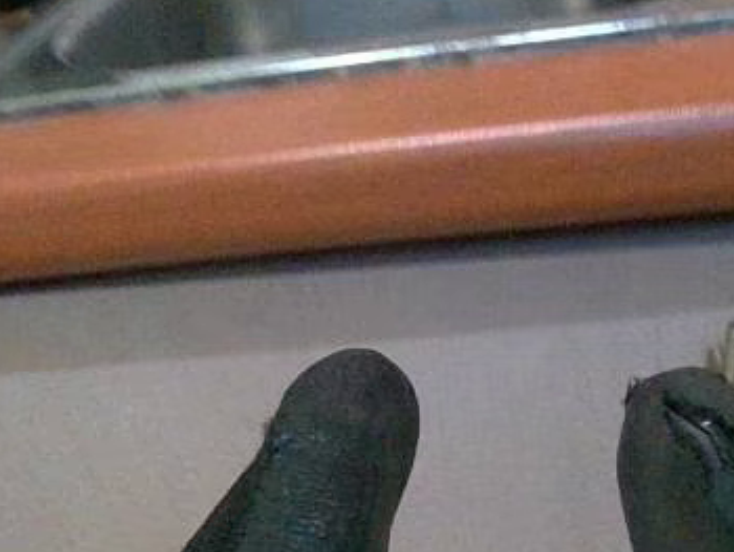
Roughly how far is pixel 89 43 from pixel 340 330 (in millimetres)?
274

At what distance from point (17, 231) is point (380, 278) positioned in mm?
131

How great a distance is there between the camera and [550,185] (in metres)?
0.273

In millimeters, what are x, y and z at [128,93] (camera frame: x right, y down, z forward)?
(-97, -74, 361)

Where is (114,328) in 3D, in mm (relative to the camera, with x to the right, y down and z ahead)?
(-100, 21, 347)

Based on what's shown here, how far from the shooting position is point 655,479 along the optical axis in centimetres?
8.3

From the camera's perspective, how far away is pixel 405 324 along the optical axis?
32.8 cm

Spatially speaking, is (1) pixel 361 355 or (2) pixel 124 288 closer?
(1) pixel 361 355

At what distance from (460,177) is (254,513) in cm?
21.8

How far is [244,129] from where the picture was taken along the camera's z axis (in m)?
0.315

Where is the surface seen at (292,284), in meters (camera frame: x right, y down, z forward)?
(-0.028, 0.004, 0.323)

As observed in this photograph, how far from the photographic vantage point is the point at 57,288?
339mm

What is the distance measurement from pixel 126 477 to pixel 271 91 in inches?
7.51

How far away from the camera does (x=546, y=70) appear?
0.999 ft

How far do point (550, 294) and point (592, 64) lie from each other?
8.4 centimetres

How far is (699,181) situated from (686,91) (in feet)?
0.100

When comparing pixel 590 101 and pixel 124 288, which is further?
pixel 124 288

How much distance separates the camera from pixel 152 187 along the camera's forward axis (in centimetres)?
30.0

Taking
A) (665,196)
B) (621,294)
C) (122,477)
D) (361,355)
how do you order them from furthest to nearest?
(122,477) > (621,294) > (665,196) > (361,355)

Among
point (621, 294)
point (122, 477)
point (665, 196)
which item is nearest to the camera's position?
point (665, 196)

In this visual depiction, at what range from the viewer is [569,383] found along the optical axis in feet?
1.104

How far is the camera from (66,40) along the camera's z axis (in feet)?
1.614

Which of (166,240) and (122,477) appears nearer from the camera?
(166,240)
